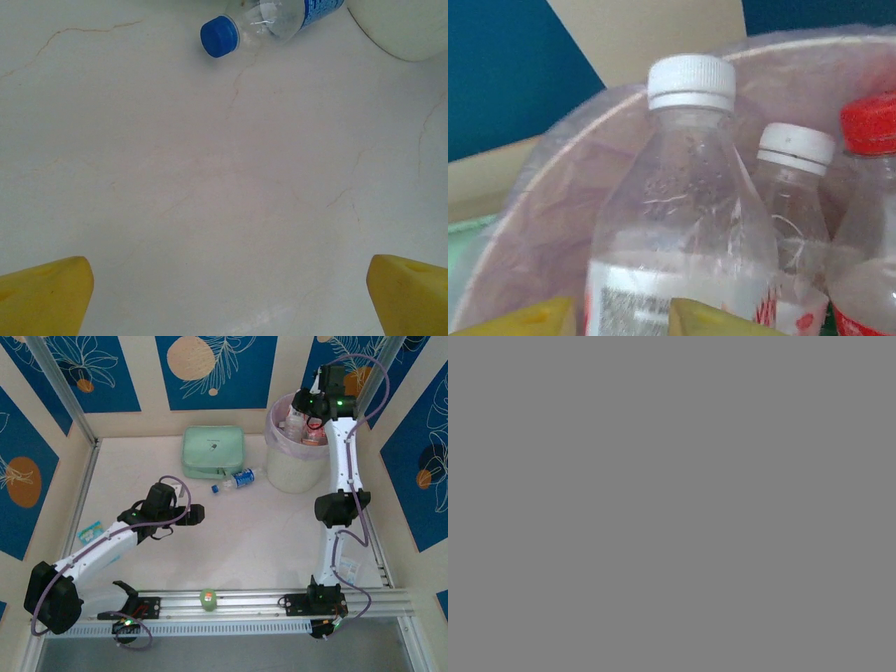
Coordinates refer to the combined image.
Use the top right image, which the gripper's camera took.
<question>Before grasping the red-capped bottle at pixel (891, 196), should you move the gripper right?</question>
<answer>yes</answer>
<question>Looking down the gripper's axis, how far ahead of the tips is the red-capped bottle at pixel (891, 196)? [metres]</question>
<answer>around 0.06 m</answer>
